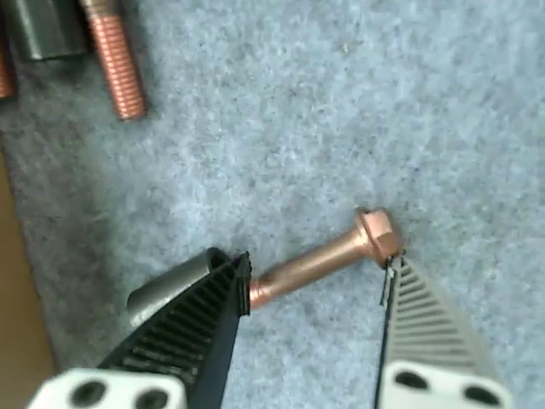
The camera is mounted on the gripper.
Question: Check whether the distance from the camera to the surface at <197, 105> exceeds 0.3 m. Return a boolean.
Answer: False

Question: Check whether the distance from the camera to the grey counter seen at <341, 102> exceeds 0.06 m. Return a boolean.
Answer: True

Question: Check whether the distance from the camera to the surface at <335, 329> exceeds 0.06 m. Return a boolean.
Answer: True

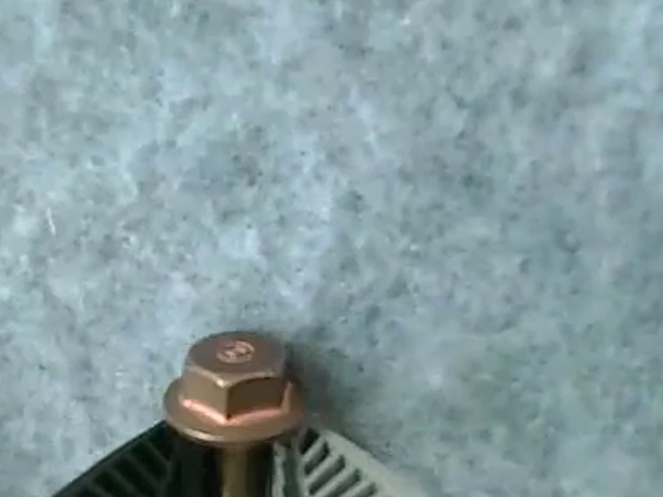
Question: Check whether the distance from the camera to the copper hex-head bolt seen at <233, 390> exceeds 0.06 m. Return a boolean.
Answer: True

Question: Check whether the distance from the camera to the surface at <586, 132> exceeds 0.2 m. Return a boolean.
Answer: False

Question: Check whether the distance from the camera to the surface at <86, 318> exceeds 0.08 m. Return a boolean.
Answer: True

